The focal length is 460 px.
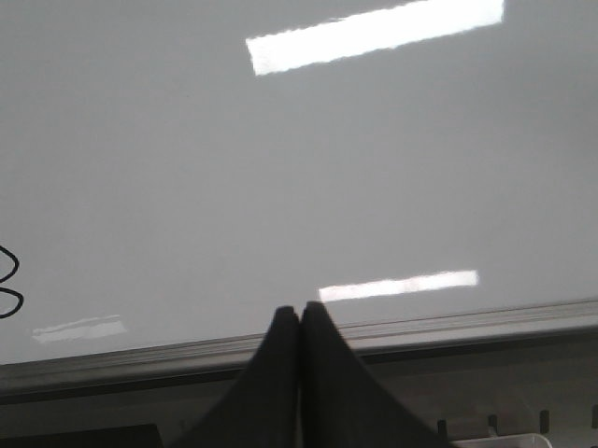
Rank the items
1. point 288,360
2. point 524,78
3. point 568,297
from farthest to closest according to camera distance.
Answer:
point 524,78 → point 568,297 → point 288,360

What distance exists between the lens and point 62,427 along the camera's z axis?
0.38 m

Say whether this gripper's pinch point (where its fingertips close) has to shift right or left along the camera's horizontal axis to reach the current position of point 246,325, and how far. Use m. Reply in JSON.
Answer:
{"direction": "left", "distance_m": 0.040}

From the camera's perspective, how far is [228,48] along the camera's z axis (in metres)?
0.36

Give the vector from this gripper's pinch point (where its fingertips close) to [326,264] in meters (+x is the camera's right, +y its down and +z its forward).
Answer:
(0.016, 0.004, 0.204)

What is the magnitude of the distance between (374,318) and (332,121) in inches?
5.74

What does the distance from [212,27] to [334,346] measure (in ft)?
1.11

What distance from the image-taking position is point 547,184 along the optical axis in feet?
1.02

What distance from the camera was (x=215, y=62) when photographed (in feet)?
1.20

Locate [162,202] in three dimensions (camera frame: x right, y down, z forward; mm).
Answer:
(-107, -9, 348)

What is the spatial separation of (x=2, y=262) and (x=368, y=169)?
0.954 ft

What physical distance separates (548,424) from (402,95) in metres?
0.29

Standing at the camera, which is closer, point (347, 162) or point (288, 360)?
point (288, 360)

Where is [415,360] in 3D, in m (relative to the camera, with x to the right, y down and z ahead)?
(0.078, 0.101, 0.318)

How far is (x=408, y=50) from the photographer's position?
344 mm

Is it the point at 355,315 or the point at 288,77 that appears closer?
the point at 355,315

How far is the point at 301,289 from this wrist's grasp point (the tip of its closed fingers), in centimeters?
20.5

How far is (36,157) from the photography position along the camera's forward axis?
14.60 inches

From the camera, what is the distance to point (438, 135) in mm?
329

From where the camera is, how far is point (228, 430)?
0.07 metres

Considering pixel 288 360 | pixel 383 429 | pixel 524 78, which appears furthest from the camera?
pixel 524 78

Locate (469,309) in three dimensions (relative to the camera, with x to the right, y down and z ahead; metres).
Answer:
(0.110, 0.063, 0.304)

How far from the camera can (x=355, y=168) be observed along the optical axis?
1.090 feet

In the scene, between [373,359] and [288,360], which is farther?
[373,359]

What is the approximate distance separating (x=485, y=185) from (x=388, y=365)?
0.14 metres

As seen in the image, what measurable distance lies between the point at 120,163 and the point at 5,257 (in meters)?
0.12

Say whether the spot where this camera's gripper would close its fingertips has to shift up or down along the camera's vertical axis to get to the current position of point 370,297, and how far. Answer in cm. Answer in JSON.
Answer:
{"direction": "down", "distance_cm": 2.5}
